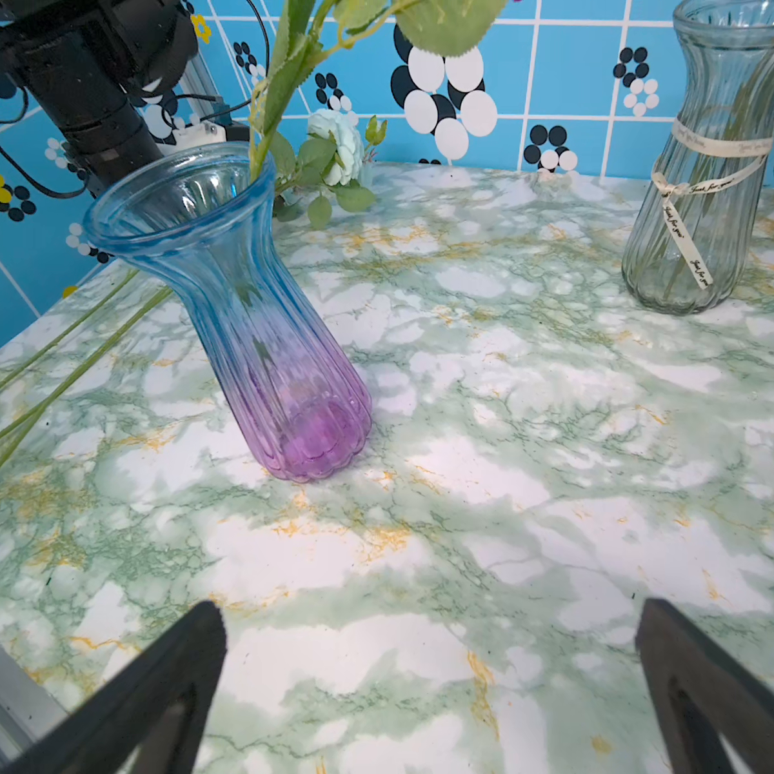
Forward distance along the gripper's pointing direction, fingertips to the vase at pixel (302, 423)? Use a full sentence.
Answer:
In the pointing direction, the distance still to close between the jaws and the vase at pixel (302, 423) is 20.3 cm.
State whether the vase at pixel (302, 423) appears left or right of the gripper. Use a full sentence.
Answer:
Compared with the jaws, the vase at pixel (302, 423) is off to the left.
